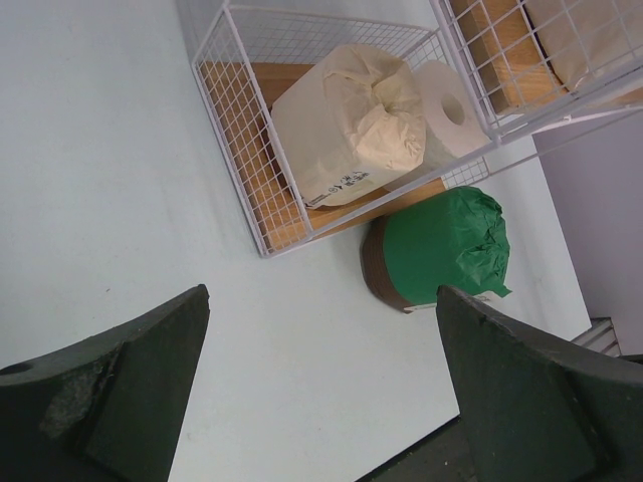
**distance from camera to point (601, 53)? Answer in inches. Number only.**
7.8

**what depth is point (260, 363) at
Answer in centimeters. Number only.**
34.0

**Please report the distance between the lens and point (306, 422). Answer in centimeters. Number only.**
35.1

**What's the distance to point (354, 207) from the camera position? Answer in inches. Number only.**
16.9

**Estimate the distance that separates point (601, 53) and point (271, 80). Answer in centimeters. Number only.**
29.8

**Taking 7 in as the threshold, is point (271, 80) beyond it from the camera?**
Yes

